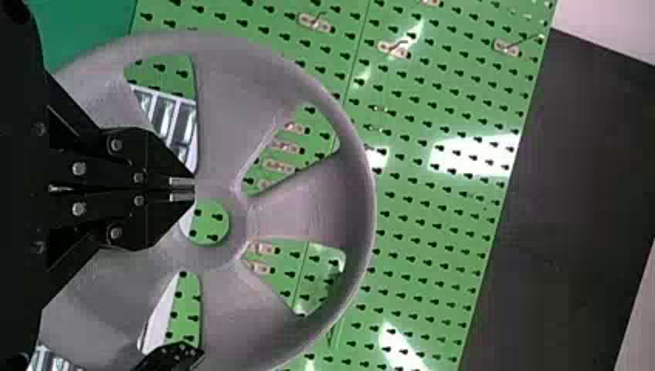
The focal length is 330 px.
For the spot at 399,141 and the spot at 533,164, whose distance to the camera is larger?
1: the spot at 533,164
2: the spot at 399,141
1: the spot at 533,164
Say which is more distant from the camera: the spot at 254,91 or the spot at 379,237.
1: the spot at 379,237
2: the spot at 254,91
1: the spot at 379,237
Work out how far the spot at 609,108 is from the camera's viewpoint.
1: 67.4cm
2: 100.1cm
2: 100.1cm
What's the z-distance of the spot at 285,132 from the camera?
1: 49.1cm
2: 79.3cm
2: 79.3cm
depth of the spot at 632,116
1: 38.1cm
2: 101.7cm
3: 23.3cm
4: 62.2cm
2: 101.7cm
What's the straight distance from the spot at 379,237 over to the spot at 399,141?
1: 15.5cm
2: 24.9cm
2: 24.9cm
